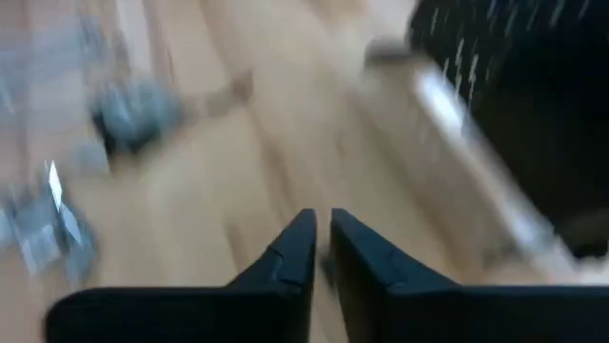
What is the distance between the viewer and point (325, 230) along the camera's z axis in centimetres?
25.3

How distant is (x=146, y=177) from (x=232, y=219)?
0.080 metres

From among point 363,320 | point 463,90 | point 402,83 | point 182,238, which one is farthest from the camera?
point 402,83

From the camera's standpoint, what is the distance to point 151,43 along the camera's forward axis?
1.090 ft

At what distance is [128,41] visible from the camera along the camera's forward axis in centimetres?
32.8

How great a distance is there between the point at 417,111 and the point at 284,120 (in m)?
0.149

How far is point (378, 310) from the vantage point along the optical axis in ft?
0.214

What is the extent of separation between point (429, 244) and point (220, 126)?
21.4 cm

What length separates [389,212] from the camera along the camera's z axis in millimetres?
271

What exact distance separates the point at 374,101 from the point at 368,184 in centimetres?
10.6

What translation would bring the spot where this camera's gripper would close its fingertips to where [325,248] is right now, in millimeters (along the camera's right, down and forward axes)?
(8, 45, 136)

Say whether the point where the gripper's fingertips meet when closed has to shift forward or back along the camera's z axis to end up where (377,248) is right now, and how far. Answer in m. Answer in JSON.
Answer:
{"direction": "back", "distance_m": 0.034}

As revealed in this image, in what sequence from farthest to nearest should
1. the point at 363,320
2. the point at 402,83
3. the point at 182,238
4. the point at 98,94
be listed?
the point at 402,83 > the point at 98,94 > the point at 182,238 > the point at 363,320

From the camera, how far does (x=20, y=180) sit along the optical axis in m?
0.234

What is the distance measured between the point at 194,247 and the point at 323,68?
0.237 m

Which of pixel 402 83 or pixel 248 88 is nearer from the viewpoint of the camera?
pixel 248 88

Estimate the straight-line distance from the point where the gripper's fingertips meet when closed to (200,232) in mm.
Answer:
158

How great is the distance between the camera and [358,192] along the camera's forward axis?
0.276m

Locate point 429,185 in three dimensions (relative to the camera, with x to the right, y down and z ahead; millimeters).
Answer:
(120, 16, 293)

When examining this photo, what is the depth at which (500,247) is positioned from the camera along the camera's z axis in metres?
0.270

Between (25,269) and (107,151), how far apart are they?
0.100 meters

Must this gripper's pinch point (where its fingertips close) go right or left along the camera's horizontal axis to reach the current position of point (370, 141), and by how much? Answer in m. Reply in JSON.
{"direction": "right", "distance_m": 0.057}

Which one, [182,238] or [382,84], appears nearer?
[182,238]

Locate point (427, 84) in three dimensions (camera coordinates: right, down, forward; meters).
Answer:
(0.149, -0.100, 0.368)

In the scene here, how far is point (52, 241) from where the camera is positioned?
0.214 meters

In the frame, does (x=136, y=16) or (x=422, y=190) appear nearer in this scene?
(x=422, y=190)

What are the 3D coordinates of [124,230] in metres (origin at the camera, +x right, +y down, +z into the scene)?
(-0.132, 0.046, 0.228)
